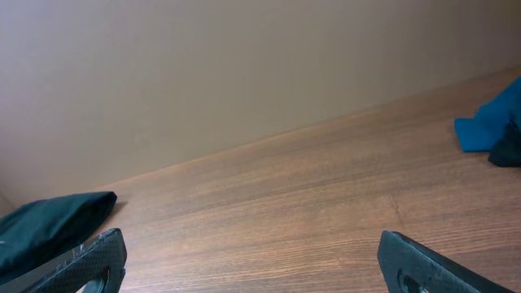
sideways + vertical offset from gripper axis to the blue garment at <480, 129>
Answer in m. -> 0.316 meters right, then 0.063 meters down
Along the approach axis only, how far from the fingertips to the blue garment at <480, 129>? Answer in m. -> 0.279 meters
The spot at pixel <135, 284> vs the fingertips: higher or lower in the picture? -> lower
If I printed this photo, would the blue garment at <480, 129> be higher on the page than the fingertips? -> yes
